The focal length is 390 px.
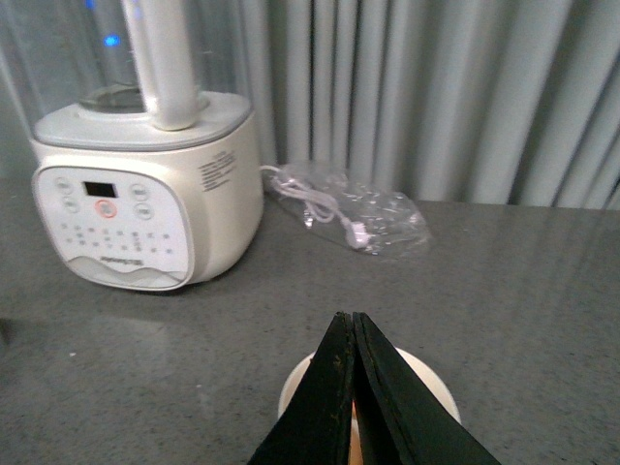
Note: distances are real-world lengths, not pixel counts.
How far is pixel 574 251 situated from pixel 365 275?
0.287m

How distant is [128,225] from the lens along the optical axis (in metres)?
0.351

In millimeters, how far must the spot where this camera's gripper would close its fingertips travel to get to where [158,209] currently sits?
280

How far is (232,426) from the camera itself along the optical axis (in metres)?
0.294

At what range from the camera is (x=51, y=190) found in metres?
0.345

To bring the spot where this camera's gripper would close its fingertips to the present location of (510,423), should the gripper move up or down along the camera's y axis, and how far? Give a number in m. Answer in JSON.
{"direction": "down", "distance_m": 0.123}

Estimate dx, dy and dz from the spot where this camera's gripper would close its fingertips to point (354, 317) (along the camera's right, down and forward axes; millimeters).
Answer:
(3, -3, -4)

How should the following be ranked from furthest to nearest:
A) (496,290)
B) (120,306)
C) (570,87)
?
(570,87)
(496,290)
(120,306)

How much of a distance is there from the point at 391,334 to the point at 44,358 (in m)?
0.323

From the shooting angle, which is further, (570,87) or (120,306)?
(570,87)

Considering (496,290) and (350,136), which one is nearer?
(496,290)

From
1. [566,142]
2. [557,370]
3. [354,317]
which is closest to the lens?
[354,317]

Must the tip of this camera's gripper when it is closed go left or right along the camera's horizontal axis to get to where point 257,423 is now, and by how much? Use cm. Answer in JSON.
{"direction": "left", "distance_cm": 4.9}

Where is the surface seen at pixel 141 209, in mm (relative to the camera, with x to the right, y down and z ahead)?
(-149, -25, 339)

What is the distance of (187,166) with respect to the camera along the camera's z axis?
33.2cm

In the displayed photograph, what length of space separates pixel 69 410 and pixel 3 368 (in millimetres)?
88

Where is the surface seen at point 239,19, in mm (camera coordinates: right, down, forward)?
(-88, -272, 476)

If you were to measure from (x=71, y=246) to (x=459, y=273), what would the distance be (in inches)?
16.65

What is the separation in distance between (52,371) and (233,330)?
0.524 feet

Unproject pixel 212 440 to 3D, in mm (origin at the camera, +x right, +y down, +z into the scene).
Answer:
(-73, 151, 285)

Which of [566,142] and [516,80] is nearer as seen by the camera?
[516,80]

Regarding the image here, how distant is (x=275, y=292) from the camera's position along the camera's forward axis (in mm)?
424

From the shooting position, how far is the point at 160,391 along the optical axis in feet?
1.048

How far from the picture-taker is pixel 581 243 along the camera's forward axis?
1.691 feet

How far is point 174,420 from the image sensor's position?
0.298m

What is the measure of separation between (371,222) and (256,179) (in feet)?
0.497

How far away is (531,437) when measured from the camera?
0.950 feet
